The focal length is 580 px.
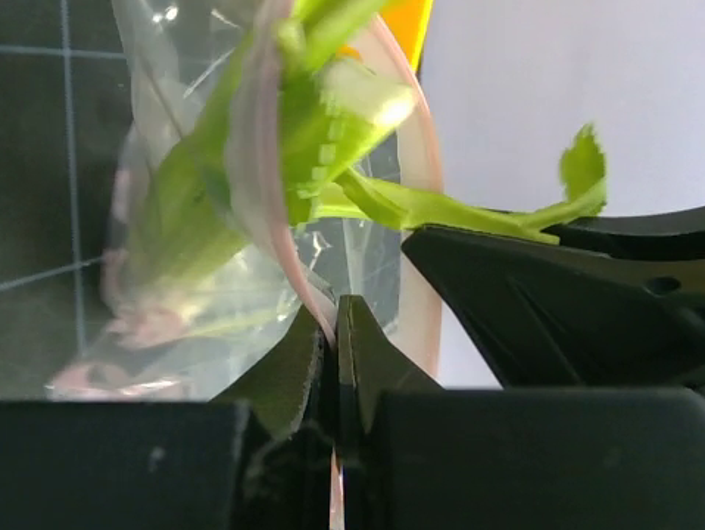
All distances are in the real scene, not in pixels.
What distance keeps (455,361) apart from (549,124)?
341mm

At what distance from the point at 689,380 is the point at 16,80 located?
0.932ft

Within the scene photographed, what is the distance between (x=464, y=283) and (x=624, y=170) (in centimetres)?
50.8

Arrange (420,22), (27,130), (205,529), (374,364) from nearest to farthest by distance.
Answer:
(205,529) → (374,364) → (27,130) → (420,22)

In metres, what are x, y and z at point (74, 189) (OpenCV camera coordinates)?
(-0.142, -0.039, 0.290)

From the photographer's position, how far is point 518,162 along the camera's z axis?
66.8 cm

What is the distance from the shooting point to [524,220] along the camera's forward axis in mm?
195

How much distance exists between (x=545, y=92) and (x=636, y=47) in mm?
99

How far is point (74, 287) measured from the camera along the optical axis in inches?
11.98

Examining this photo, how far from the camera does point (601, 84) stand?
1.994 ft

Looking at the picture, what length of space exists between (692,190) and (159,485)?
0.675 meters

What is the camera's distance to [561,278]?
0.576 feet

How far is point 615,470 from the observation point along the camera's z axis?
3.2 centimetres

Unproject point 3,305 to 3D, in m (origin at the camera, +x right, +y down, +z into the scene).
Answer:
(-0.165, 0.019, 0.271)

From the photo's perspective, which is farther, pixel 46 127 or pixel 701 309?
pixel 46 127

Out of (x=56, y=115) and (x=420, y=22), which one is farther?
(x=420, y=22)

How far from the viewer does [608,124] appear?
614 mm

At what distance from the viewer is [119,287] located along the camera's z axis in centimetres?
32.2

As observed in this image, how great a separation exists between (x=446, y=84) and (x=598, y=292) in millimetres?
561

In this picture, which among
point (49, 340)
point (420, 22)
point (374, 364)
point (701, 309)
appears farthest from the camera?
point (420, 22)

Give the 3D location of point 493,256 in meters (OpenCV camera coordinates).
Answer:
(0.045, -0.003, 0.184)

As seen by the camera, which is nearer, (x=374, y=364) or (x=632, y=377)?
(x=374, y=364)

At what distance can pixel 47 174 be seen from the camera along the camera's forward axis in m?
0.275
